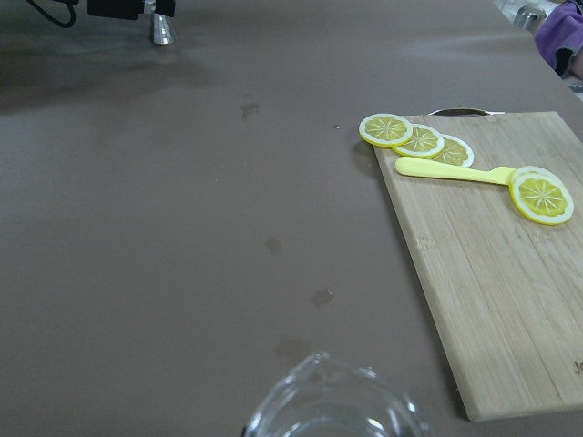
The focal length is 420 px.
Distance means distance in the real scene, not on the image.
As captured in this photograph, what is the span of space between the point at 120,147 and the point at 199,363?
263 millimetres

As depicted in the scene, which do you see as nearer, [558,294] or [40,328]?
[40,328]

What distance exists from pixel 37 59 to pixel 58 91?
0.285ft

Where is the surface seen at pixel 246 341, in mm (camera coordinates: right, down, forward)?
(-36, 96, 325)

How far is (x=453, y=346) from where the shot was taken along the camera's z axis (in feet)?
1.04

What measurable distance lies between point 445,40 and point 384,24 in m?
0.10

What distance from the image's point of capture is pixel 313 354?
1.054 ft

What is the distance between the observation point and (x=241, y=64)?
0.58 metres

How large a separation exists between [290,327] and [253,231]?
0.332 ft

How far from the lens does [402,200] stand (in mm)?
407

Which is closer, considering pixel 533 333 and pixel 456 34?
pixel 533 333

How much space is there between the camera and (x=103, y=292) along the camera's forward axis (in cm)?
34.4

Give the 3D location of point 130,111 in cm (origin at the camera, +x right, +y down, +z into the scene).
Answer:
(-19.2, -12.5, 49.9)

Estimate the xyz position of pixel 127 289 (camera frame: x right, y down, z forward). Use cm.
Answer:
(-13.6, 6.0, 34.8)

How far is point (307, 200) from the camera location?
423 millimetres

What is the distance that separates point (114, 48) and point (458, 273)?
0.53 m

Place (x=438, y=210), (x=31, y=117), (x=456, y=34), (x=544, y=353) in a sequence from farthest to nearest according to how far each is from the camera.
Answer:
(x=456, y=34) → (x=31, y=117) → (x=438, y=210) → (x=544, y=353)

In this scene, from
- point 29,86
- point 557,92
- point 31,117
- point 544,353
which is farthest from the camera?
point 557,92

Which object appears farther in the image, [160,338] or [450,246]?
[450,246]

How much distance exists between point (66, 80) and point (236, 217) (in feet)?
1.03

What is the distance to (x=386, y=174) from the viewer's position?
0.44 meters

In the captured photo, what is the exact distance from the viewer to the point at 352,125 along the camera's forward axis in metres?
0.51

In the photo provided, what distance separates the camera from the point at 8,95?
505mm
